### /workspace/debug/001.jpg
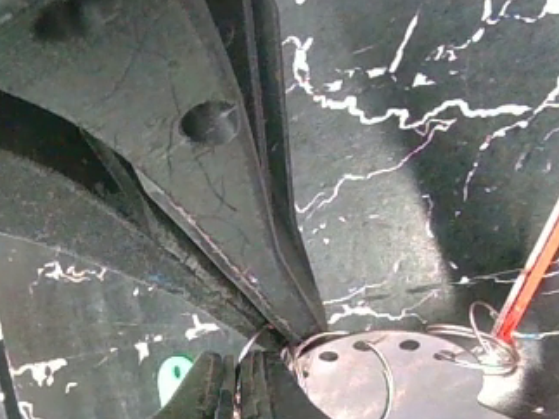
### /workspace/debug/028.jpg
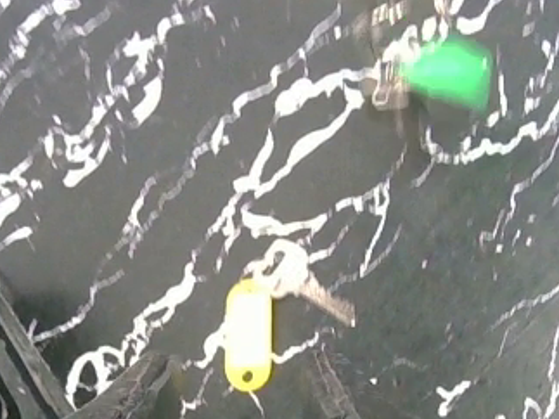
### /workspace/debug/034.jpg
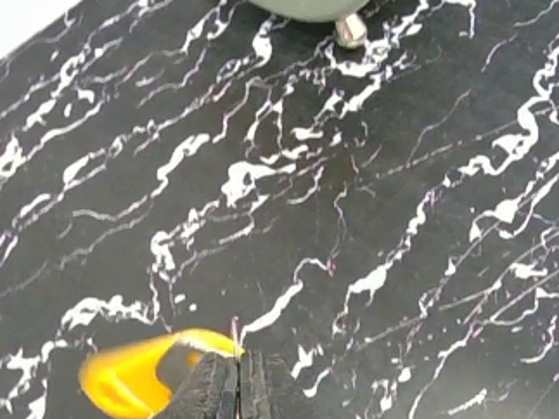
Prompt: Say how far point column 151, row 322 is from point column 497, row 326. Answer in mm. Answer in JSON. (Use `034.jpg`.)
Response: {"result_mm": 222}

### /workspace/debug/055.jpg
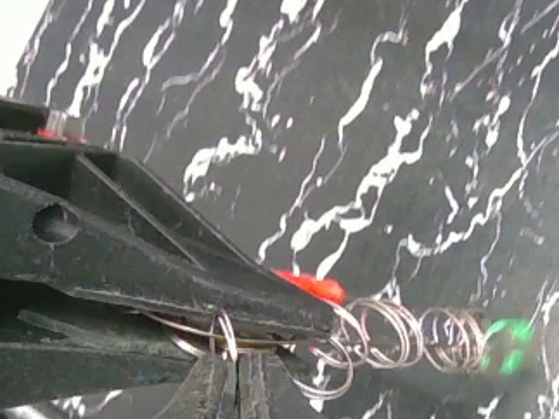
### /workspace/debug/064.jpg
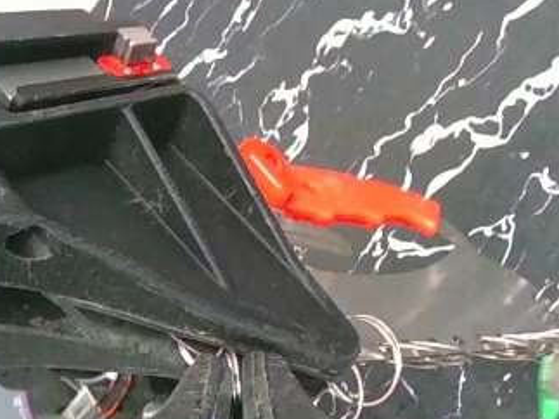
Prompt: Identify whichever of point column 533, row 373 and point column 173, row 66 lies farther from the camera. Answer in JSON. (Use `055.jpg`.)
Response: {"result": "point column 173, row 66"}

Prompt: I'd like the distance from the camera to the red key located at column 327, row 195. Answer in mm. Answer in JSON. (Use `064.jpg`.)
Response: {"result_mm": 229}

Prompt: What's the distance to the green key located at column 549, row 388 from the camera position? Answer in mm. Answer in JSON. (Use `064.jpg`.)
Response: {"result_mm": 327}

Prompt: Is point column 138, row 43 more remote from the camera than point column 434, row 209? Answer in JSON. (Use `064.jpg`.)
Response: {"result": false}

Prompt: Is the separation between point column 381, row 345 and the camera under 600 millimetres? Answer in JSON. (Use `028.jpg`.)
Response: {"result": true}

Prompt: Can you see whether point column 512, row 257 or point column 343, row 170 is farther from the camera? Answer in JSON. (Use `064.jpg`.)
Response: {"result": "point column 343, row 170"}

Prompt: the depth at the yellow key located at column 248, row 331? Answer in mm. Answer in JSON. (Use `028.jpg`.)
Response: {"result_mm": 295}

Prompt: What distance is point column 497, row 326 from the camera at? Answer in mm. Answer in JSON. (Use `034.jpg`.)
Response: {"result_mm": 427}

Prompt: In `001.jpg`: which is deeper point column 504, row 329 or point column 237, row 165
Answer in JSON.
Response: {"result": "point column 504, row 329"}

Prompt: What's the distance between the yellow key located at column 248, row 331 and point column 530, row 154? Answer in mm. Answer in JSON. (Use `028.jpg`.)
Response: {"result_mm": 137}

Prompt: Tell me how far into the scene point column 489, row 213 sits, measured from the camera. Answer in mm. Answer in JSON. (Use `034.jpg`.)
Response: {"result_mm": 476}

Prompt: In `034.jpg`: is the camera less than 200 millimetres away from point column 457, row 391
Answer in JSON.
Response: {"result": false}

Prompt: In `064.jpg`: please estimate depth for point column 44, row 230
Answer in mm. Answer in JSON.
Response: {"result_mm": 127}

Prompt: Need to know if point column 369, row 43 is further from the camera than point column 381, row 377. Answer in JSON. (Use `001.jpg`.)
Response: {"result": true}

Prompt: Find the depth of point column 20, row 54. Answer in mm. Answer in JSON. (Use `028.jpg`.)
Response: {"result_mm": 442}

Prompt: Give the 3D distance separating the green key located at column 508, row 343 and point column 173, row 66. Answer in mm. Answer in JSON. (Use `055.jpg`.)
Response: {"result_mm": 333}

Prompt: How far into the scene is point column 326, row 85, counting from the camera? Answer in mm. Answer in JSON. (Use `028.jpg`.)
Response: {"result_mm": 332}

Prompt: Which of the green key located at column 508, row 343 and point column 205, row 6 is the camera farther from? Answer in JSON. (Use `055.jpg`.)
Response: {"result": "point column 205, row 6"}

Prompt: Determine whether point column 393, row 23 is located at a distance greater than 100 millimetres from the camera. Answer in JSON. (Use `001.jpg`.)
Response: {"result": true}

